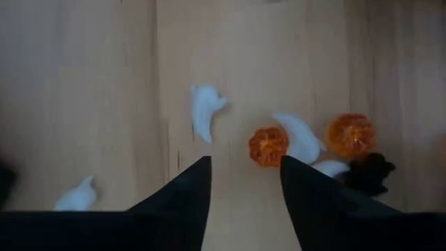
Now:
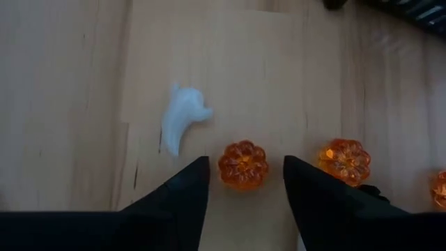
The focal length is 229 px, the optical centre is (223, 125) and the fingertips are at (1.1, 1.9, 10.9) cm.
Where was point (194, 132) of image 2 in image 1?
[219, 119]
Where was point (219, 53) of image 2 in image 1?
[228, 50]
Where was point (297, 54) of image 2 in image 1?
[301, 38]
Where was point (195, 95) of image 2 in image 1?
[210, 90]
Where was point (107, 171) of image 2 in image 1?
[158, 159]
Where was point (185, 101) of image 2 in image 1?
[203, 96]
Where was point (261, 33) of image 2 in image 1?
[265, 25]
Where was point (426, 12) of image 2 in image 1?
out of view
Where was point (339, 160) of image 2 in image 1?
[344, 133]
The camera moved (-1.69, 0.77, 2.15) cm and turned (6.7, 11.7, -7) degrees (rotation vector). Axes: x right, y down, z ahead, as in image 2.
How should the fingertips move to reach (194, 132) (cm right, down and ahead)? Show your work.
Match in image 1: (219, 119)
Lens distortion: small
Corrected for the turn = (219, 119) rotated by (-6.7, -11.7, 7) degrees = (170, 143)
Disparity in x = 170 - 194 = -24 px
Pixels from centre = 170 - 223 = -53 px
Depth = (focal length · move right - pixels from centre · move ahead) / disparity = (229 · (-1.69) - (-53) · 2.15) / (-24) = (-387.01 - (-113.95)) / (-24) = -273.06 / (-24) = 11.4 cm
Right of the camera = (x - centre x) · depth / focal length = (194 - 223) · 11.4 / 229 = -1.4 cm
Down from the camera = (y - centre y) · depth / focal length = (132 - 125) · 11.4 / 229 = 0.3 cm
From the fingertips = (right, down, depth) - fingertips = (-1.4, 0.3, 11.4) - (1.1, 1.9, 10.9) = (-2.5, -1.6, 0.5) cm
If I closed now, would that point be between the fingertips? maybe
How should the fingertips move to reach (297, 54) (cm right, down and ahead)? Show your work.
Match in image 1: (301, 38)
Lens distortion: small
Corrected for the turn = (301, 38) rotated by (-6.7, -11.7, 7) degrees = (257, 77)
Disparity in x = 257 - 297 = -40 px
Pixels from centre = 257 - 223 = 34 px
Depth = (focal length · move right - pixels from centre · move ahead) / disparity = (229 · (-1.69) - 34 · 2.15) / (-40) = (-387.01 - 73.1) / (-40) = -460.11 / (-40) = 11.5 cm
Right of the camera = (x - centre x) · depth / focal length = (297 - 223) · 11.5 / 229 = 3.7 cm
Down from the camera = (y - centre y) · depth / focal length = (54 - 125) · 11.5 / 229 = -3.6 cm
From the fingertips = (right, down, depth) - fingertips = (3.7, -3.6, 11.5) - (1.1, 1.9, 10.9) = (2.6, -5.5, 0.6) cm
If I closed now, would that point be between the fingertips? no
